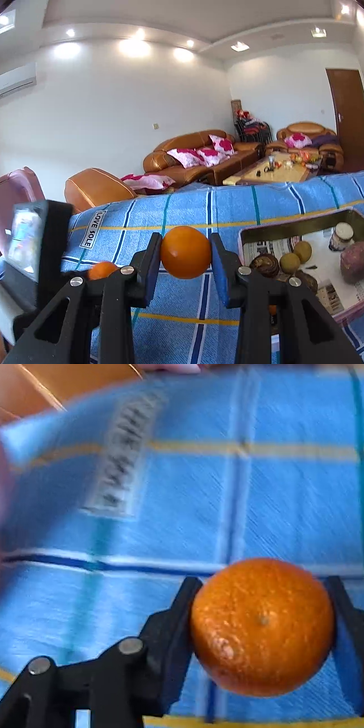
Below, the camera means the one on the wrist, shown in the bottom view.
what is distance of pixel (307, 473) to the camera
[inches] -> It's about 7.0 inches away.
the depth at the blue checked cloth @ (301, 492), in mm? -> Looks like 177 millimeters.
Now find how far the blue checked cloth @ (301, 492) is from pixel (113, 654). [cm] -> Estimated: 14.5 centimeters.
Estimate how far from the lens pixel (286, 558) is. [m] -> It's 0.170 meters away.
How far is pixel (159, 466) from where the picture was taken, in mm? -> It's about 200 millimeters away.
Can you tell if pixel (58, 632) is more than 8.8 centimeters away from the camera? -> yes
